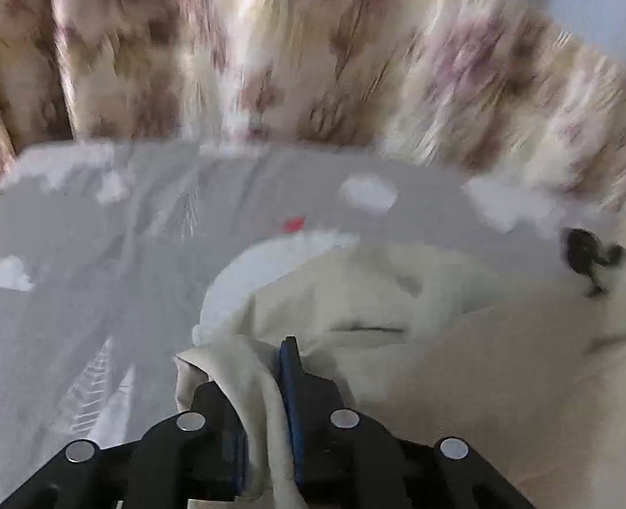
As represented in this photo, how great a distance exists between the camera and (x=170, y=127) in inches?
18.42

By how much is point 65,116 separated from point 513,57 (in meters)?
0.672

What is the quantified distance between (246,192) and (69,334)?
204mm

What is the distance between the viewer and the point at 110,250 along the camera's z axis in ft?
0.857

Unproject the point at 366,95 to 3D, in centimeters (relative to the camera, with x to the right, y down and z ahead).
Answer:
(8.3, -22.8, 47.8)

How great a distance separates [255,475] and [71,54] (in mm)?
438

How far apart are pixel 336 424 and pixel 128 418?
16.5 centimetres

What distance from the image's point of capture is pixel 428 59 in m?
0.411

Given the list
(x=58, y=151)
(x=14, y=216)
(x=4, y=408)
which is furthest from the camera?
(x=58, y=151)

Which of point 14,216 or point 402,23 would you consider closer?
point 14,216

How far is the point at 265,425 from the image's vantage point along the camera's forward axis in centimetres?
8.7

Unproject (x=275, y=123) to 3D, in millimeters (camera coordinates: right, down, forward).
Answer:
(-40, -152, 395)

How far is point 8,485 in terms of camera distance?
0.404 ft

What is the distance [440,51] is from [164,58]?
36.0 centimetres

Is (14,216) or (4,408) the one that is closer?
(4,408)

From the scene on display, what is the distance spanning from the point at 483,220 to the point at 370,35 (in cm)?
26.9

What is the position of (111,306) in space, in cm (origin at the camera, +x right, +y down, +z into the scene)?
(-14.5, 3.8, 22.7)

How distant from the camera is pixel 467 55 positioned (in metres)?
0.371

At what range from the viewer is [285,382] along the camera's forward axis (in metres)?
0.098

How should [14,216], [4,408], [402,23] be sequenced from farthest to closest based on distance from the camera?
[402,23], [14,216], [4,408]

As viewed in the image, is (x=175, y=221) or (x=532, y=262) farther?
(x=532, y=262)

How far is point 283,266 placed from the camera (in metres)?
0.281

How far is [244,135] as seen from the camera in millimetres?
404
